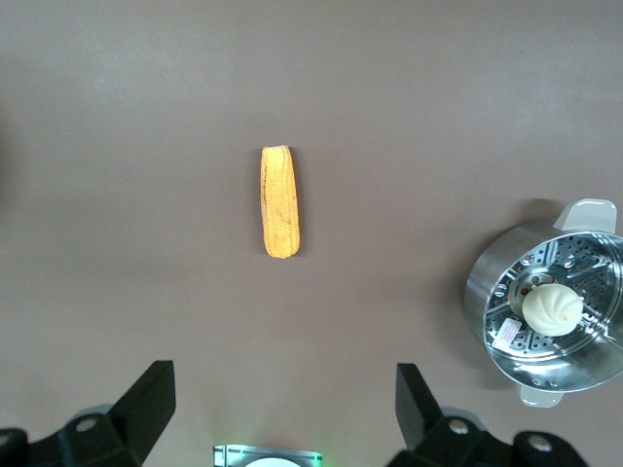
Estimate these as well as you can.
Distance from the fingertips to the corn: 13.7 inches.
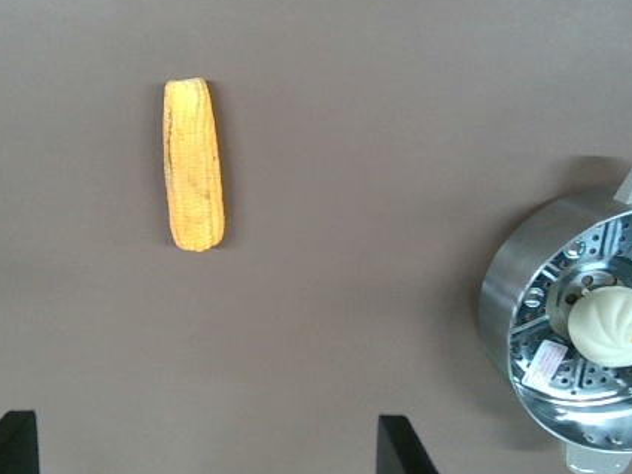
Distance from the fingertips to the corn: 13.7 inches.
